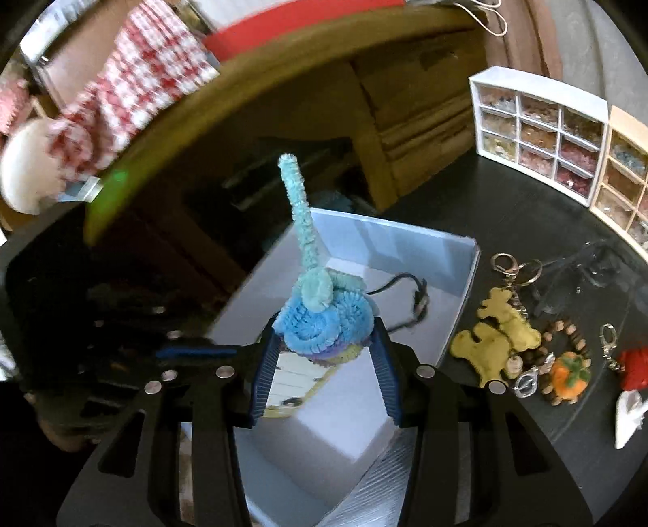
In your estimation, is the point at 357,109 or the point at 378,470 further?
the point at 357,109

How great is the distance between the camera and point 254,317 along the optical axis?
0.724 ft

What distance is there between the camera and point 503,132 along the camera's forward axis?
8.74 inches

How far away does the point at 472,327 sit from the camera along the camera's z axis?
172 mm

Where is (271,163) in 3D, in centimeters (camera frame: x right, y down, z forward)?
(-8.1, -15.0, 35.4)

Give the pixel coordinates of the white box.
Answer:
[466, 280]

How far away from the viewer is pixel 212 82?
0.15 metres

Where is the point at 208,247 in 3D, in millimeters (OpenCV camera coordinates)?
(-179, -24, 355)

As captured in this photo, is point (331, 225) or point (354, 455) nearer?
point (354, 455)

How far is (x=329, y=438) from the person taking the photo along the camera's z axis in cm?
16.3

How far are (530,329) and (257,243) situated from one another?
15.63 inches

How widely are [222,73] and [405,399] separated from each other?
24.9 cm

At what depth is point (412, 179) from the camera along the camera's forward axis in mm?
441

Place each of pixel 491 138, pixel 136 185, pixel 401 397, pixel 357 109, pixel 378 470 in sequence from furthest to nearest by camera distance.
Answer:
pixel 357 109 > pixel 491 138 > pixel 136 185 > pixel 378 470 > pixel 401 397

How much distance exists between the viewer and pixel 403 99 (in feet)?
1.10

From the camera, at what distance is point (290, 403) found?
0.606 ft

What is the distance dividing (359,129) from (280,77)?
0.635 feet

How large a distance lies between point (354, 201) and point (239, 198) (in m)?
0.21
